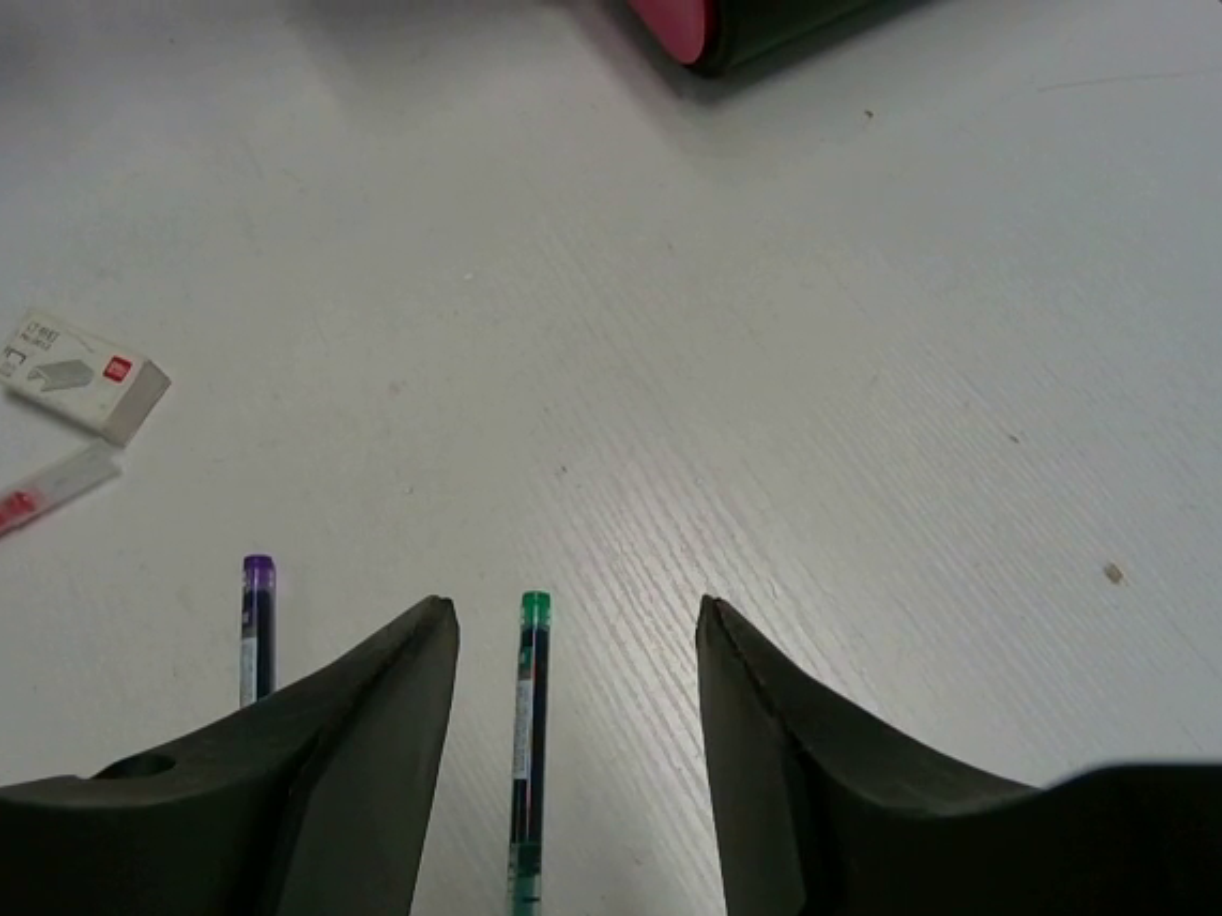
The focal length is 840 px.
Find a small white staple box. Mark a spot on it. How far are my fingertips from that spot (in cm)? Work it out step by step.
Where the fingertips would meet: at (574, 619), depth ≈ 14.9 cm
Small white staple box: at (65, 369), depth ≈ 29.6 cm
Ahead = object depth - fingertip depth = 29.6 - 14.9 = 14.7 cm
Right of the fingertips ≈ -18.9 cm
Down from the fingertips ≈ -7.3 cm
Straight-line distance = √(ahead² + right² + down²) = √(14.7² + (-18.9)² + (-7.3)²) = 25.0 cm
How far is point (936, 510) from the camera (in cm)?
28.5
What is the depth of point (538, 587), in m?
0.28
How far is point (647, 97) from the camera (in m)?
0.35
